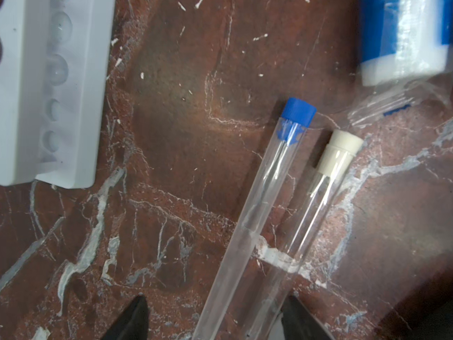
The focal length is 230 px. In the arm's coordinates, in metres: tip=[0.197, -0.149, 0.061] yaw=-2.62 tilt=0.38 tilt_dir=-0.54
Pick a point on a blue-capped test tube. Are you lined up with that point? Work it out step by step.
Blue-capped test tube: pixel (299, 112)
Going straight down, the gripper lands at: (231, 248)
Gap right in the picture ≈ 0.036 m
Gap up in the picture ≈ 0.076 m
Picture right, in the arm's axes = (cos(yaw), sin(yaw)) = (cos(-2.62), sin(-2.62)) = (-0.867, -0.498)
Picture up, in the arm's axes = (-sin(yaw), cos(yaw)) = (0.498, -0.867)
Move = gap right × picture right + gap up × picture up = 0.036 × (-0.867, -0.498) + 0.076 × (0.498, -0.867) = (0.007, -0.084) m
New position = tip + move = (0.197, -0.149) + (0.007, -0.084) = (0.204, -0.233) m
Length of the move = √(0.007² + (-0.084)²) = 0.084 m
Lined up (within 0.02 m)? 0.084 ≥ 0.02, so no
